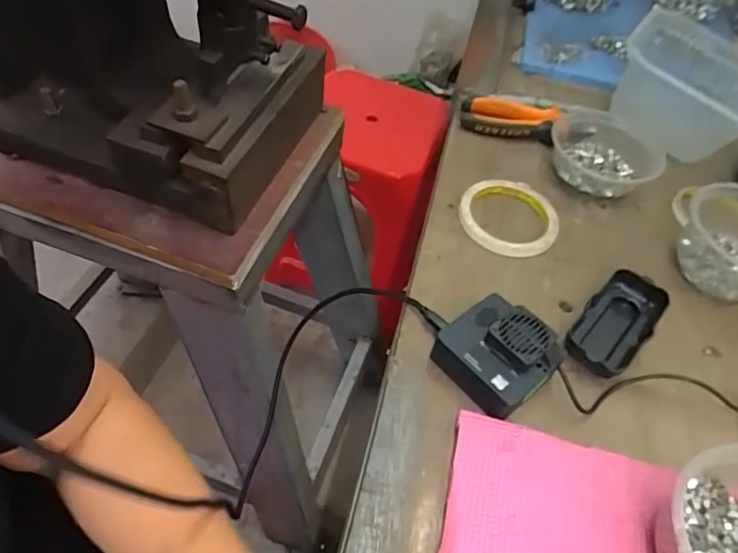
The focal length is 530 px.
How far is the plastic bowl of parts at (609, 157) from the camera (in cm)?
58.1
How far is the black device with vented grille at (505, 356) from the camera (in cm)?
41.0
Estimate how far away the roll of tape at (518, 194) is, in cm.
52.7
